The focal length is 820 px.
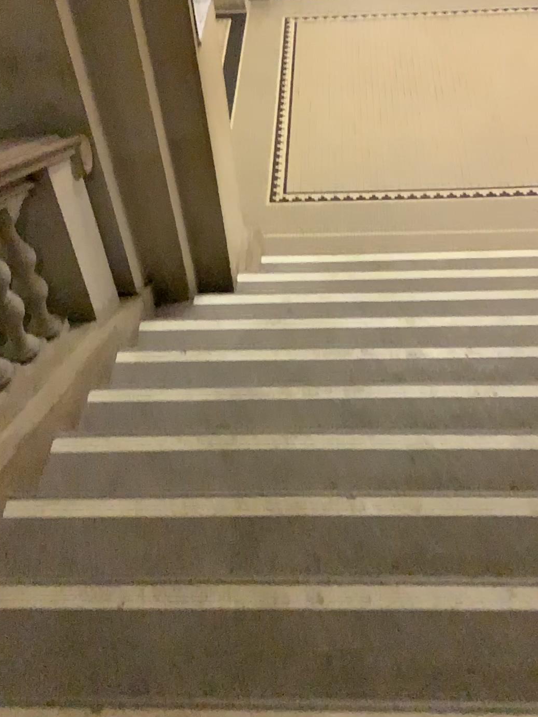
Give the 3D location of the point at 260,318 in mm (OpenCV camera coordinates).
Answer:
(-35, -171, 3530)

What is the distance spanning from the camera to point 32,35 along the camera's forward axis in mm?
2679

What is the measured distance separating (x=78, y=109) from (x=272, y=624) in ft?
6.35

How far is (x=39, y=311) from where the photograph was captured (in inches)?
111

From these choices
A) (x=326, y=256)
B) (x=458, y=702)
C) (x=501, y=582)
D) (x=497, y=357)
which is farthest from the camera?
(x=326, y=256)

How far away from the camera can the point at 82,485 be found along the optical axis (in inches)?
89.5

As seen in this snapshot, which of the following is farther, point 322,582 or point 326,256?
point 326,256

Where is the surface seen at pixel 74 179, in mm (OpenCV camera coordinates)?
(-686, -633, 2891)

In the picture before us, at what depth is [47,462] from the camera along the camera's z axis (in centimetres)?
238

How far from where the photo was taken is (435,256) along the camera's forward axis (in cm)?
436

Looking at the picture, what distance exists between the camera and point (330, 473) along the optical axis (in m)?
2.30

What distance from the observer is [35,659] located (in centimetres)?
174

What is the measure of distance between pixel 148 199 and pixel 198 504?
161 centimetres

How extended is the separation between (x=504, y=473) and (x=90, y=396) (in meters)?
1.41

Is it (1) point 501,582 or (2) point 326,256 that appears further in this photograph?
(2) point 326,256

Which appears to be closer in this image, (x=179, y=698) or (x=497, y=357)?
(x=179, y=698)

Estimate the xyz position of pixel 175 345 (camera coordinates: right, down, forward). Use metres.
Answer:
(-0.37, -0.05, 3.26)

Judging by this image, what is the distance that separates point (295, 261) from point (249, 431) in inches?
77.2

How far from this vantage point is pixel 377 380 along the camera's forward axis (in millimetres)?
2902

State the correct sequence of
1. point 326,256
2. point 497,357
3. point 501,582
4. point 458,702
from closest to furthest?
point 458,702 → point 501,582 → point 497,357 → point 326,256

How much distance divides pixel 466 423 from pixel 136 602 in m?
1.19

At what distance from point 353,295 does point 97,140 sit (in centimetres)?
139

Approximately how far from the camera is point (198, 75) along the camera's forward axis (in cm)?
330
